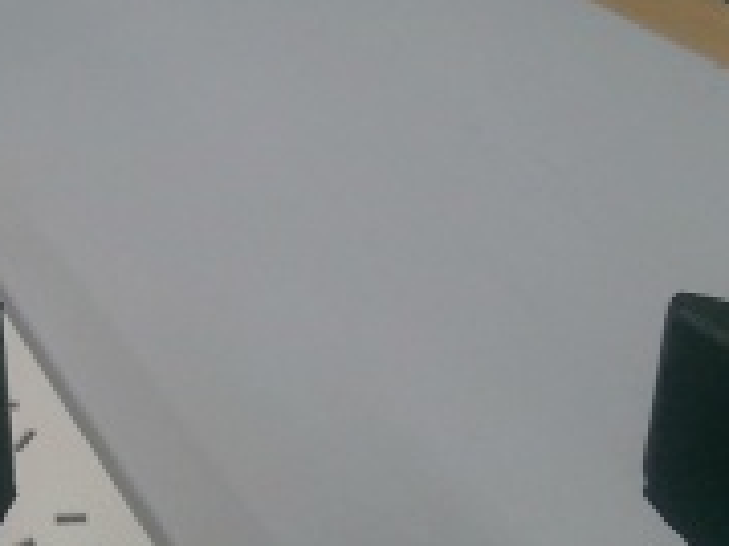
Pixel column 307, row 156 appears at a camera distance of 38.3 centimetres.
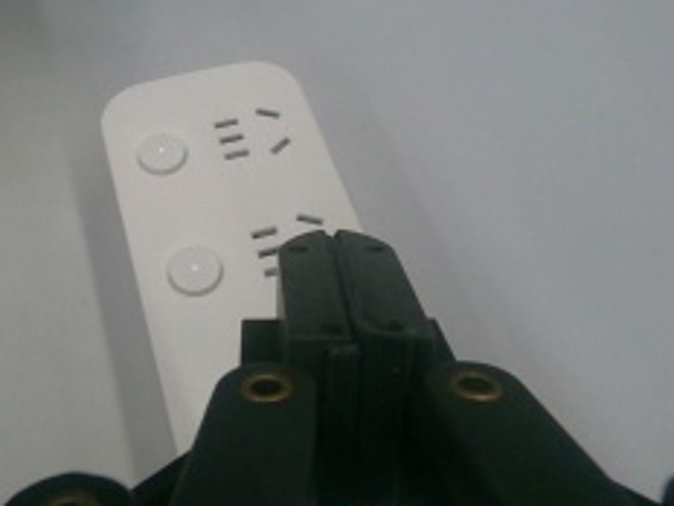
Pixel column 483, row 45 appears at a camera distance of 28.0 centimetres.
